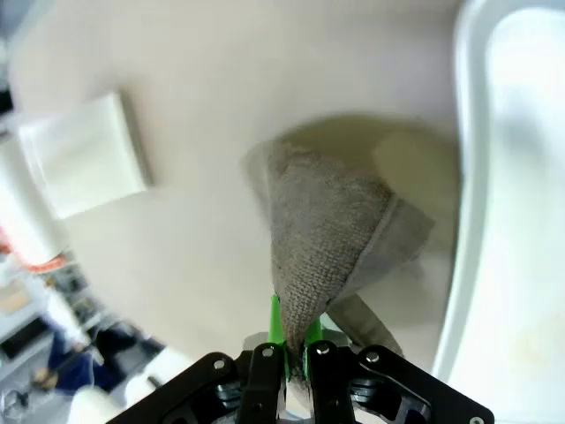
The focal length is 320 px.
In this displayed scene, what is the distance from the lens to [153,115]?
0.274 m

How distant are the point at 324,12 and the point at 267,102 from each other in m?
0.072

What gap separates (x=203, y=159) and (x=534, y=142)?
0.241m

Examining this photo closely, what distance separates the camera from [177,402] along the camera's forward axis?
0.078 m

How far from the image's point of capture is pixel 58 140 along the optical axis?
0.263 metres

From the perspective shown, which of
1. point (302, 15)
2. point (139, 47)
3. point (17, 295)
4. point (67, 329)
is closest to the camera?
point (302, 15)

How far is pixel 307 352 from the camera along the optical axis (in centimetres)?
10.1

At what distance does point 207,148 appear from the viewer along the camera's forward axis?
0.845 ft

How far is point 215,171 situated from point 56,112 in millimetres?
343

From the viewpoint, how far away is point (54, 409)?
2707mm

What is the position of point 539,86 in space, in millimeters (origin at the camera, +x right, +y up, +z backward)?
(128, 66, -114)

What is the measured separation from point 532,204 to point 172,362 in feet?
2.446

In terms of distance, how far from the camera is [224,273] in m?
0.326

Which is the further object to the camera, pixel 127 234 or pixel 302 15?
pixel 127 234

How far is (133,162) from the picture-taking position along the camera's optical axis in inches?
11.51

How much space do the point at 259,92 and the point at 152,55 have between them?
0.118 metres

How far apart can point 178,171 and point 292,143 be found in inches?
5.18

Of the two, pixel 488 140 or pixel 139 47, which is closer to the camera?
pixel 488 140

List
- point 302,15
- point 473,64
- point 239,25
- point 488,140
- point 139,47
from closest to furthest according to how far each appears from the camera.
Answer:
point 473,64, point 488,140, point 302,15, point 239,25, point 139,47

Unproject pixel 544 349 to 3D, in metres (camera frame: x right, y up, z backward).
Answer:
(0.190, -0.095, -0.164)

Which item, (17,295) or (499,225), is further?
(17,295)

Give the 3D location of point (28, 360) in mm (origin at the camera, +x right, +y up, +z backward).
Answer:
(-3686, -2053, -3284)

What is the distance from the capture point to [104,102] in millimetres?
262
